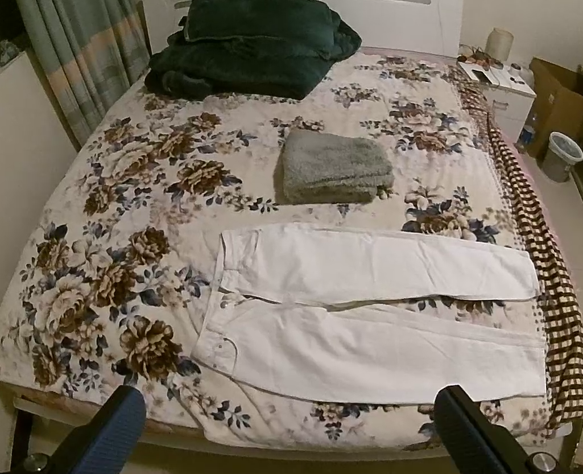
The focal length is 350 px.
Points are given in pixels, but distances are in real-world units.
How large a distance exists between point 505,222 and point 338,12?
144.6cm

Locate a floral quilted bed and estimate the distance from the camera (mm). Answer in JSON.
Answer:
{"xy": [128, 264], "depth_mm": 825}

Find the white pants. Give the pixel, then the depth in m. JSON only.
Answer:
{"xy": [372, 309], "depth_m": 0.708}

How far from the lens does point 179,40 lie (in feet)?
4.715

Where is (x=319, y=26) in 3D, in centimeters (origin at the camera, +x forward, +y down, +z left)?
(142.8, -100.9, -13.0)

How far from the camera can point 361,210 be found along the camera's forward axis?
0.901 m

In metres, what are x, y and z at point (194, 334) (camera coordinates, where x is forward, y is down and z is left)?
(0.695, 0.204, 0.206)

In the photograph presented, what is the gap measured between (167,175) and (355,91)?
848 mm

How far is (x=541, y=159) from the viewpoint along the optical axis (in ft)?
6.042

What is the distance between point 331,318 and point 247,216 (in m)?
0.358

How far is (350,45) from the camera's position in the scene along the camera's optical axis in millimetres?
1598

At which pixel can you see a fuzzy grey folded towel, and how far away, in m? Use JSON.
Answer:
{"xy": [333, 167], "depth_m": 0.895}

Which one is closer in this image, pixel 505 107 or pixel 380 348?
pixel 380 348

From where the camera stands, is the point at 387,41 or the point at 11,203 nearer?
the point at 11,203

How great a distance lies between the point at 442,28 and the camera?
157.2cm

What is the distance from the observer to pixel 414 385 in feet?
1.997

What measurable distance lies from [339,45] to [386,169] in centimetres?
102.4

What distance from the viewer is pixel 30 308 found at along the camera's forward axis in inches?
30.19

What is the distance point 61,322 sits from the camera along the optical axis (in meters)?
0.731

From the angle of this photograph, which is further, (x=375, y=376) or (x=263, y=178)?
(x=263, y=178)
